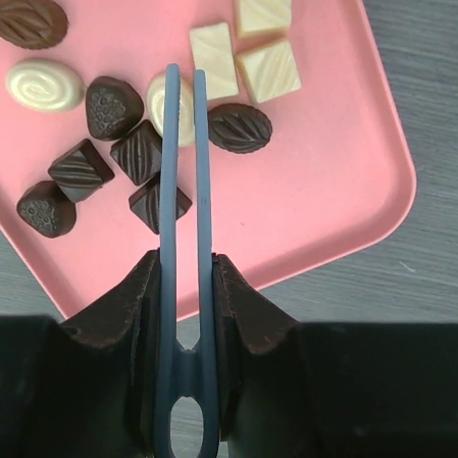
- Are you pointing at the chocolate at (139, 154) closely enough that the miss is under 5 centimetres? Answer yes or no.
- yes
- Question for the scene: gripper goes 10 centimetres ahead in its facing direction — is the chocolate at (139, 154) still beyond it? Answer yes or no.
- no
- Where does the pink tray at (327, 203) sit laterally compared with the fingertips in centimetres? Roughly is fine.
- 8 centimetres to the right
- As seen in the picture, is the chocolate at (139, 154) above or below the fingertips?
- above
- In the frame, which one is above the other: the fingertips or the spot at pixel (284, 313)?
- the fingertips
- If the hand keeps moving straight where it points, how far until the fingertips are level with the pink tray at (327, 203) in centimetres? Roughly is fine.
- approximately 7 centimetres
